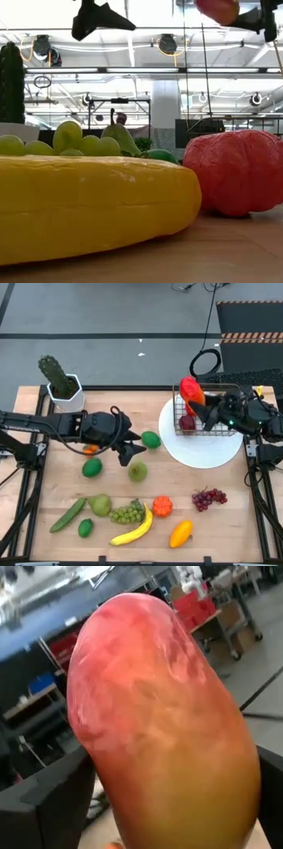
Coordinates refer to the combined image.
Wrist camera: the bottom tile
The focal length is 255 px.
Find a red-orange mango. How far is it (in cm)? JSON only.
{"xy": [156, 724], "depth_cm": 7.3}
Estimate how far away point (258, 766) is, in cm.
8.3
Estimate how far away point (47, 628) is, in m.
4.55
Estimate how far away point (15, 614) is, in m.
4.34
